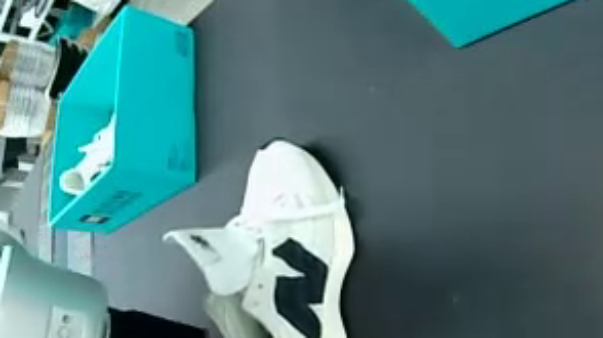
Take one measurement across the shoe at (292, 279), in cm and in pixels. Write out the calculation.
True span ≈ 14.3 cm
Edges: (207, 307), (349, 261)
Span in pixels = √((349 - 207)² + (307 - 261)²) = 149 px
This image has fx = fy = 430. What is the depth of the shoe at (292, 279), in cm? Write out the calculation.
Depth = focal length · true span / span in pixels = 430 · 14.3 / 149 = 41.3 cm
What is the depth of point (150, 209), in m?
0.754
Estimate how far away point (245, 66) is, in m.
0.586
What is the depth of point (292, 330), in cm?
37.6
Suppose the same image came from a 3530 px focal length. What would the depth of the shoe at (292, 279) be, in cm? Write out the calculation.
Depth = focal length · true span / span in pixels = 3530 · 14.3 / 149 = 338.8 cm
